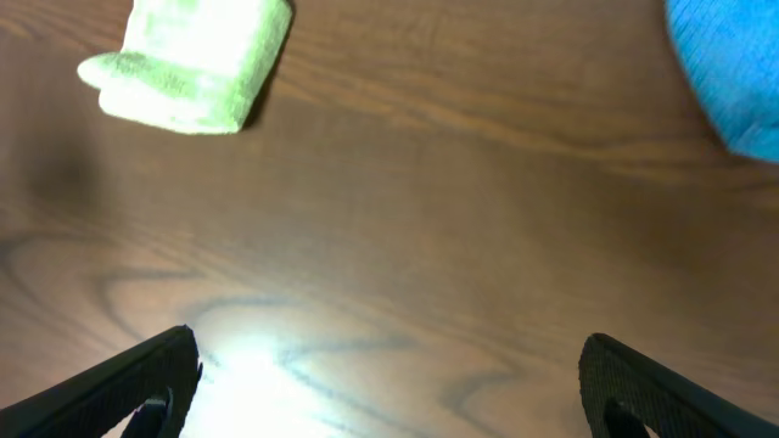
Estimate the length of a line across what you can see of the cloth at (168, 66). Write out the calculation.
True size: about 16.4 cm
Endpoints: (79, 66), (272, 66)
Size in pixels = 272 - 79 = 193 px
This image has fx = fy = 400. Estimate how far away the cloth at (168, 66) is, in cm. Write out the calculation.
Distance = focal length * true size / size in pixels = 400 * 16.4 / 193 = 34.0 cm
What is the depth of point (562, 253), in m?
0.317
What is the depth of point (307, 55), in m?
0.377
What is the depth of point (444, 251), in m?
0.328
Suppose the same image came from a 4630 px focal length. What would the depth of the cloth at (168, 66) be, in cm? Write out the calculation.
Distance = focal length * true size / size in pixels = 4630 * 16.4 / 193 = 393.4 cm
